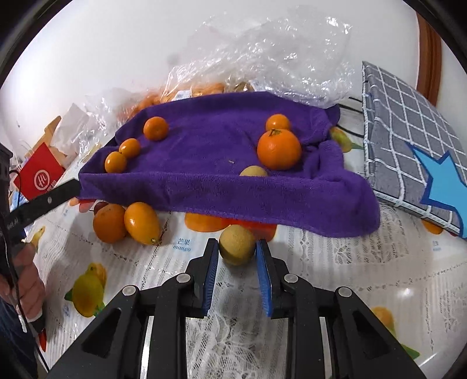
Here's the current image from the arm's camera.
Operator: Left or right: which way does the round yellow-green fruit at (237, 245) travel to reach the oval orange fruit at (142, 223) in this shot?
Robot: Left
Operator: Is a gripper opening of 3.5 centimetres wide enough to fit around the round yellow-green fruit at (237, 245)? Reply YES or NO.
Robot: YES
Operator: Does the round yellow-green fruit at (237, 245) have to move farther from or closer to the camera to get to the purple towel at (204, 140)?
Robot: Farther
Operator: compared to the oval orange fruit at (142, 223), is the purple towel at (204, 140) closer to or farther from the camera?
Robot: Farther
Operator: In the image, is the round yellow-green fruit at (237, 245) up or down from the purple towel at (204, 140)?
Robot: Down
